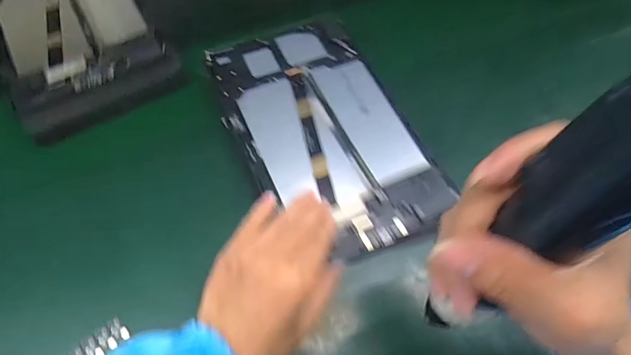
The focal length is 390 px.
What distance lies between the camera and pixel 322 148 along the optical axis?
1.127ft

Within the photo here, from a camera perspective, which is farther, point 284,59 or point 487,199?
point 284,59

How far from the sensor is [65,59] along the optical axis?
38.7cm

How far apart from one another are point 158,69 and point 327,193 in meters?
0.215

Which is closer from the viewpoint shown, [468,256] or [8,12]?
[468,256]

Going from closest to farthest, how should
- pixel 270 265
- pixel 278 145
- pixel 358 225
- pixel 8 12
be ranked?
1. pixel 270 265
2. pixel 358 225
3. pixel 278 145
4. pixel 8 12

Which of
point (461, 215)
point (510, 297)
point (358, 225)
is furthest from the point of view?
point (358, 225)

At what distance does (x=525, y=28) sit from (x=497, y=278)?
1.676 ft

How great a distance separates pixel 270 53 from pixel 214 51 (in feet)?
0.182

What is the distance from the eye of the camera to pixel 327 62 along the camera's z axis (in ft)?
1.260

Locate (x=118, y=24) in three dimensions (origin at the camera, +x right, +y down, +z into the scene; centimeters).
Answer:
(-20.6, -16.0, 40.5)

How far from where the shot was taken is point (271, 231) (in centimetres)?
27.1

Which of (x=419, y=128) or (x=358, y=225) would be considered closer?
(x=358, y=225)

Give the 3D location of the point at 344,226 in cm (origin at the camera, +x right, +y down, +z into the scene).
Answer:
(2.3, 4.0, 31.1)

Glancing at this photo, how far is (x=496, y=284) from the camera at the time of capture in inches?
5.86

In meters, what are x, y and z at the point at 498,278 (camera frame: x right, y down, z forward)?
(0.070, 0.039, 0.148)

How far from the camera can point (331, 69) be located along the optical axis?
0.379 meters

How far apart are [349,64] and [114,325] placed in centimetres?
30.5

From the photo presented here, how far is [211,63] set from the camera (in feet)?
1.234

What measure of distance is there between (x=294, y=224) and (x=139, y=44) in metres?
0.266

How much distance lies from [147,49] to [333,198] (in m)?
0.249

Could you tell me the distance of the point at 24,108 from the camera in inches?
14.08

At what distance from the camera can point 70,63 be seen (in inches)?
15.18
